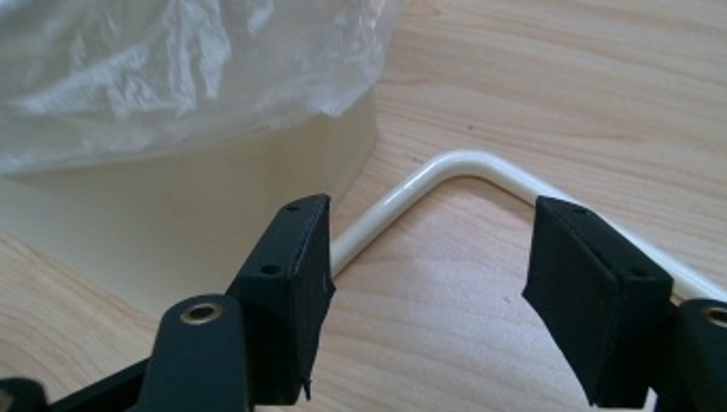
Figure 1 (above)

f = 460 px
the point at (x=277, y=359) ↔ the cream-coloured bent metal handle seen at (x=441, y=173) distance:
0.152 metres.
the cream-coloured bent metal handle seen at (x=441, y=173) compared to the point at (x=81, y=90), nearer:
The point at (x=81, y=90).
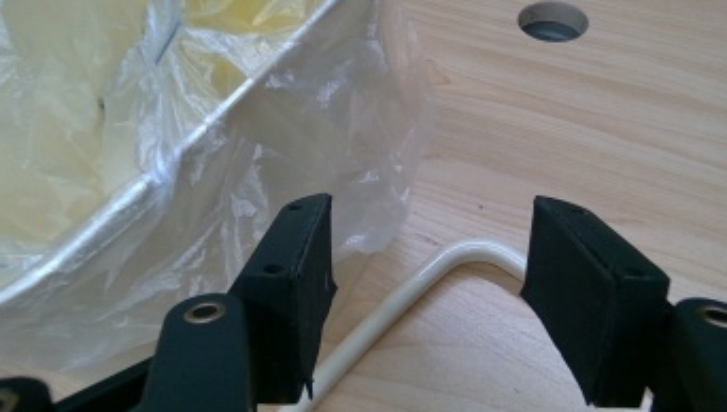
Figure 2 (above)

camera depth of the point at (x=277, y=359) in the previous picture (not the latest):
0.075 metres.
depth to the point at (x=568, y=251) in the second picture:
0.085 metres.
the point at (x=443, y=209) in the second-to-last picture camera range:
0.211 metres.
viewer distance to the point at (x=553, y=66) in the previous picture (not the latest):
0.252 metres.
